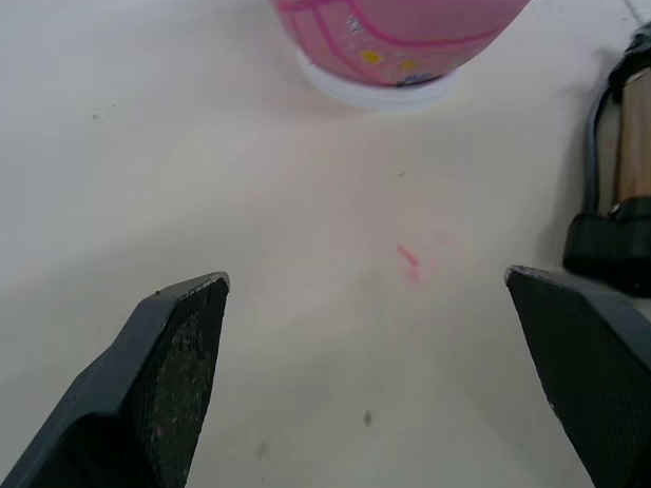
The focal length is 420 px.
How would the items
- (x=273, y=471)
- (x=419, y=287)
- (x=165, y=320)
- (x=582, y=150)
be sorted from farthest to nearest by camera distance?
(x=582, y=150) → (x=419, y=287) → (x=273, y=471) → (x=165, y=320)

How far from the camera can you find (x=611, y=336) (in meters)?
0.065

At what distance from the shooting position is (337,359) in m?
0.149

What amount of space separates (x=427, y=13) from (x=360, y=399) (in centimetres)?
17.3

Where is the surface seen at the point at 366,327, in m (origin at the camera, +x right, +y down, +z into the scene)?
(0.016, 0.032, 0.160)

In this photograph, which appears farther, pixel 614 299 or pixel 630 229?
pixel 630 229

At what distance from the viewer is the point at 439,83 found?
27.7cm

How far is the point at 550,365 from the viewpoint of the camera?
84mm

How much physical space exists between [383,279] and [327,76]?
0.495 feet

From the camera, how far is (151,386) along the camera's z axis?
61 millimetres

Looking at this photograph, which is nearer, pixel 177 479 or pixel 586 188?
pixel 177 479

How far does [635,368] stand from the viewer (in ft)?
0.198

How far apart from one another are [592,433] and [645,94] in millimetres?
245

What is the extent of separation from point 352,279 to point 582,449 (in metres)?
0.108

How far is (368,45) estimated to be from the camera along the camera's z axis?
0.716ft

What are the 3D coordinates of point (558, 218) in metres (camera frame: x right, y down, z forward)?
(0.118, -0.013, 0.208)

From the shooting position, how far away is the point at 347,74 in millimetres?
246

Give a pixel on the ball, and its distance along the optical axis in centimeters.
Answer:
[403, 30], 20.5 centimeters
